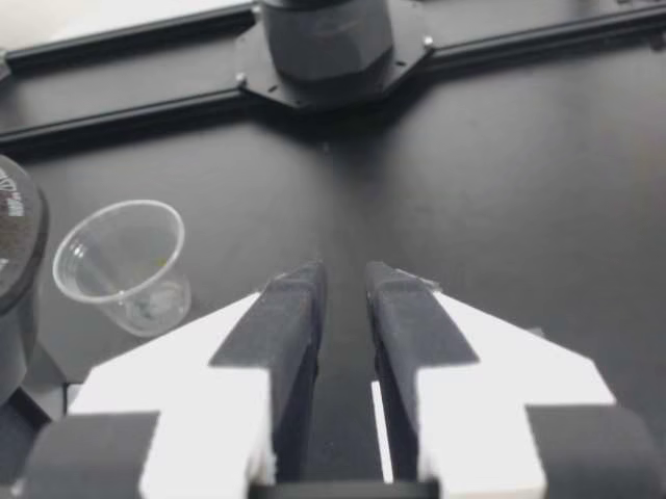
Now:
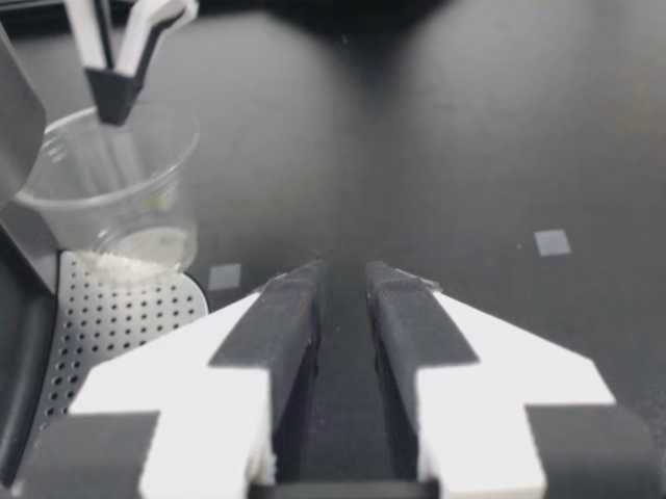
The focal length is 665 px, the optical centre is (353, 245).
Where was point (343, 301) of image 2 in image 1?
[337, 409]
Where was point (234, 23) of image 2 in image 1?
[225, 136]
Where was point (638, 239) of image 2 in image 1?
[612, 330]
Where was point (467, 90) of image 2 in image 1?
[444, 190]
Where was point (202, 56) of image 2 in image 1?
[196, 171]
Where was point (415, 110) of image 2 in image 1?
[397, 213]
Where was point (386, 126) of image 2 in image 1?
[370, 230]
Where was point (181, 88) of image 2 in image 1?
[178, 204]
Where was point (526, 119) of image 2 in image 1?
[500, 215]
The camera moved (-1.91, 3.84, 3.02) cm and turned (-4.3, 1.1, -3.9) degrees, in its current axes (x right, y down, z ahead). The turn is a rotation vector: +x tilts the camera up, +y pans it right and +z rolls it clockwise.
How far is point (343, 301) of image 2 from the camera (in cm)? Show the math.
In image 1: (337, 409)
Lens distortion: small
Without the rotation = (337, 409) rotated by (4.3, -1.1, 3.9) degrees = (315, 355)
Shift in y = 355 - 301 = 54 px
Pixels from centre = 355 - 245 = 110 px
Depth = (focal length * move down - pixels from centre * move ahead) / shift = (665 * 3.84 - 110 * 3.02) / 54 = (2553.6 - 332.2) / 54 = 2221.4 / 54 = 41.1 cm
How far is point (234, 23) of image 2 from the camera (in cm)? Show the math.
In image 1: (225, 136)
Lens distortion: small
Without the rotation = (225, 136) rotated by (4.3, -1.1, 3.9) degrees = (219, 74)
Shift in y = 74 - 23 = 51 px
Pixels from centre = 74 - 245 = -171 px
Depth = (focal length * move down - pixels from centre * move ahead) / shift = (665 * 3.84 - (-171) * 3.02) / 51 = (2553.6 - (-516.42)) / 51 = 3070.02 / 51 = 60.2 cm
